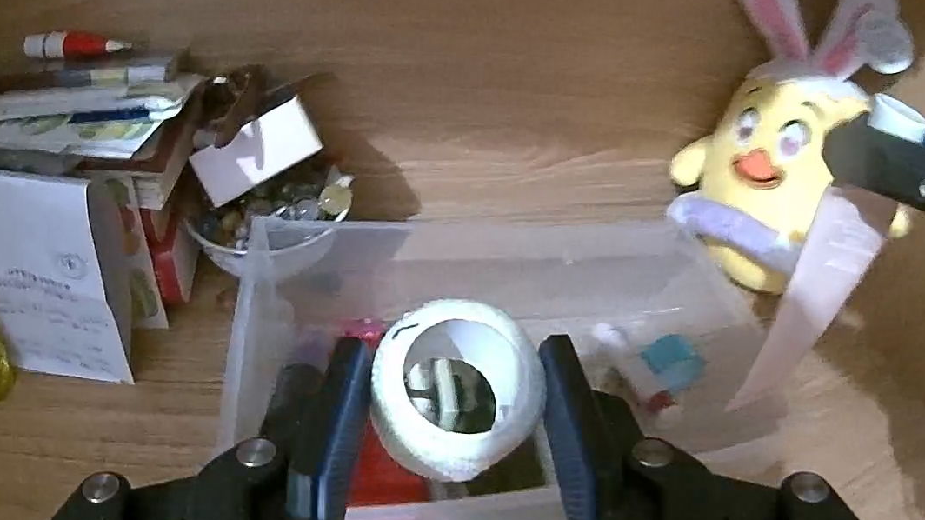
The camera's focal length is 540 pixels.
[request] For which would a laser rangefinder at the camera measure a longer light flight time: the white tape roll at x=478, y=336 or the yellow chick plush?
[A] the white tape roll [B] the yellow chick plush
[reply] [B]
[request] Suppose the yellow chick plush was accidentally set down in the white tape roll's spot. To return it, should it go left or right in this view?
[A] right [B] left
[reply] [A]
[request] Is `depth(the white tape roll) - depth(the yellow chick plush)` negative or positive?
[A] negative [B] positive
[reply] [A]
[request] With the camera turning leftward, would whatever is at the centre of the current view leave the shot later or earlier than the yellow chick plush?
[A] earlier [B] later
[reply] [B]
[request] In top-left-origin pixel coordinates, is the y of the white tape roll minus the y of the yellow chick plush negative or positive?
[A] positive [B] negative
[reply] [A]
